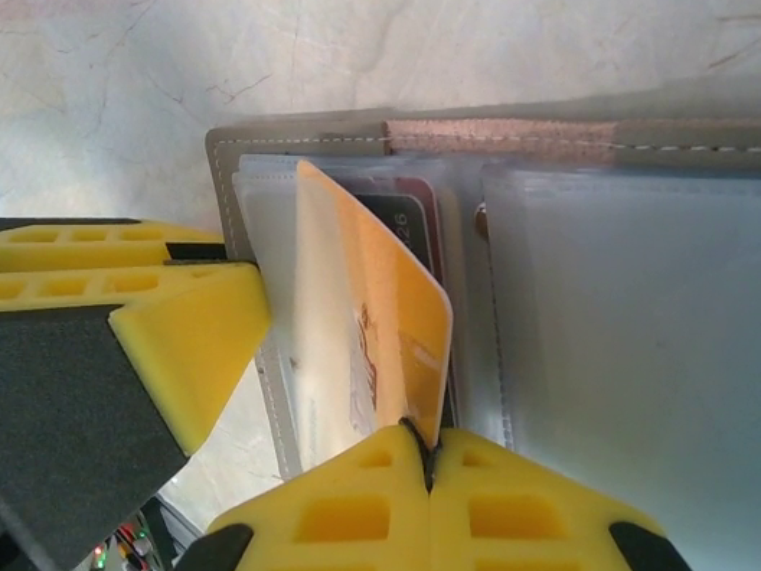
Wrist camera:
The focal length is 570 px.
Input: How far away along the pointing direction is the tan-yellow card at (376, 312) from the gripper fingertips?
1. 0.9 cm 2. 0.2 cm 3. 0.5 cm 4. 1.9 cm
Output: 4
